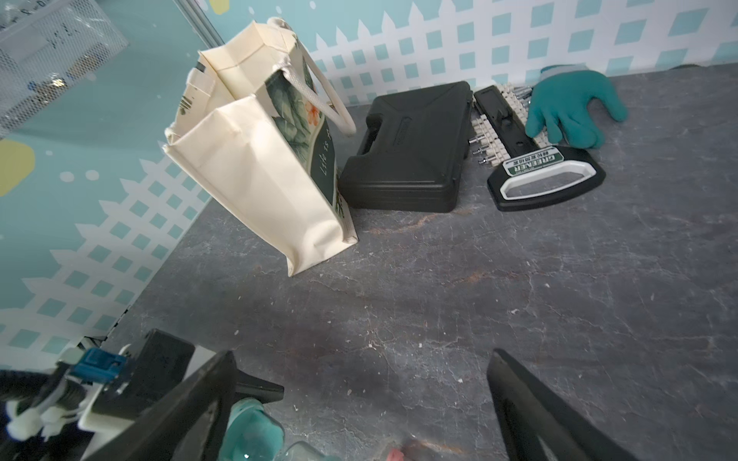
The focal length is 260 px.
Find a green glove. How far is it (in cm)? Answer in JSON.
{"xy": [565, 92], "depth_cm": 40.2}
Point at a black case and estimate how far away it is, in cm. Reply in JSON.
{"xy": [403, 171], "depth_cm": 39.0}
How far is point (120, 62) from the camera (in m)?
0.582
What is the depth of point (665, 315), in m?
0.246
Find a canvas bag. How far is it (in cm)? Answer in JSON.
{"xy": [250, 141], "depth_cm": 30.1}
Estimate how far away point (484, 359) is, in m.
0.281
